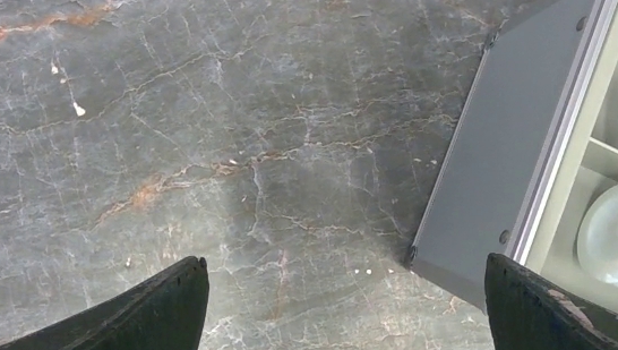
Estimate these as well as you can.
1. depth of the point at column 225, row 5
(Unit: cm) Just the number.
28.6
2. Judging from the image, how far is the point at column 466, row 343 from the point at column 264, row 137, in cm? Just the number.
17.9
3. Camera-to-point at column 40, row 317 range, in cm? Just the number.
27.2
4. How much distance separates the camera from the point at column 267, row 142, in cm? Just the number.
28.6
